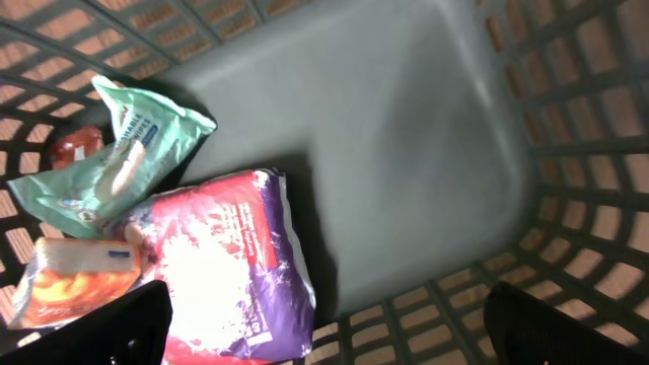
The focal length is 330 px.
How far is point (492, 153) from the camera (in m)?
0.252
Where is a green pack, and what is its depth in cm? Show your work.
Location: (75, 197)
Edges: (55, 225), (160, 95)
Size in pixels = √((160 - 55)² + (225 - 95)²) = 167 px
Actual size ≈ 10.9 cm
Distance = focal length · actual size / size in pixels = 330 · 10.9 / 167 = 21.5 cm
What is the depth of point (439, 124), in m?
0.253
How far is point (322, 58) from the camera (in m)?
0.253
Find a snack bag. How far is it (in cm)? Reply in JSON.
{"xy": [82, 272], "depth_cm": 18.4}
